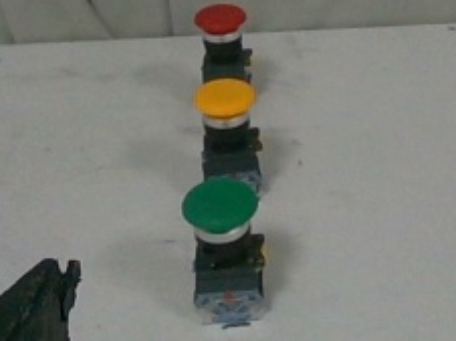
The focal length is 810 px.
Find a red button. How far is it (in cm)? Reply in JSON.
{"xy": [216, 21], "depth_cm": 58.5}
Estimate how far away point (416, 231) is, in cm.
49.8
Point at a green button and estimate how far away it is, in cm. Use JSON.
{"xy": [220, 204], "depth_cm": 41.3}
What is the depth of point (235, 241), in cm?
40.8
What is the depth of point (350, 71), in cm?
66.0
